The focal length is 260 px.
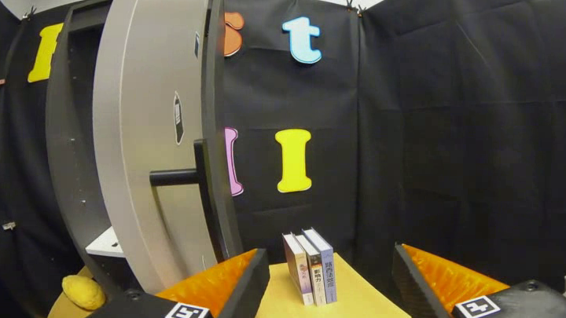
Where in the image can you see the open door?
(152,108)

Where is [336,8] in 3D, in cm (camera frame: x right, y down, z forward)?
(24.6, -87.9, 106.1)

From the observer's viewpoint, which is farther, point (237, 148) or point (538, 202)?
point (237, 148)

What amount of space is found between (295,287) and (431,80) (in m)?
0.954

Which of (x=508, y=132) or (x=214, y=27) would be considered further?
(x=508, y=132)

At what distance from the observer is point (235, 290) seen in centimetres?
10.4

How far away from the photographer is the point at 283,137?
3.461ft

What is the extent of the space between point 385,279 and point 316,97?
106.4cm

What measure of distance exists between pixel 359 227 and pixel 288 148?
60.0 cm

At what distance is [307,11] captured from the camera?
1.017 meters

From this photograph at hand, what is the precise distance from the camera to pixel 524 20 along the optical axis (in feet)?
1.136

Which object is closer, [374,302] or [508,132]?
[508,132]

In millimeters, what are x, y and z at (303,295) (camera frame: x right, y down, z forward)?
(40, 467, 656)

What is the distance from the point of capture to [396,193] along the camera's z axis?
0.972 metres

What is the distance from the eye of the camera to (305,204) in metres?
1.128

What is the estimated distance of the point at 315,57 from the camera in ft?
3.432

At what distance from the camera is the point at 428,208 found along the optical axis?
31.77 inches

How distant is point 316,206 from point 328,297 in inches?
21.42
